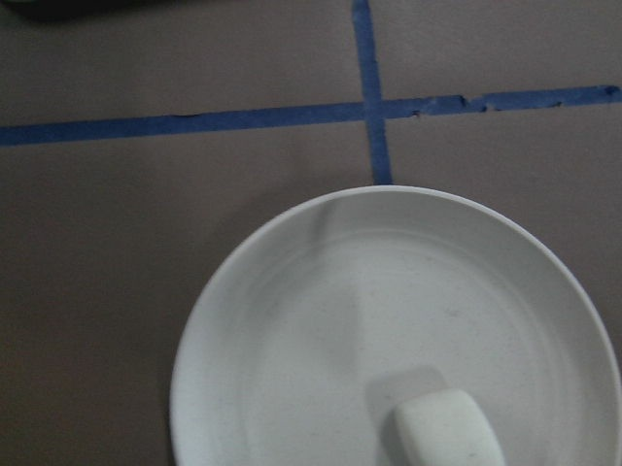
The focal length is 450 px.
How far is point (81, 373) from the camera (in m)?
0.23
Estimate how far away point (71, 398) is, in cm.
22.4
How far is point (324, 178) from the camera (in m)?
0.23
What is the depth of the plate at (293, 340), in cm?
20.4
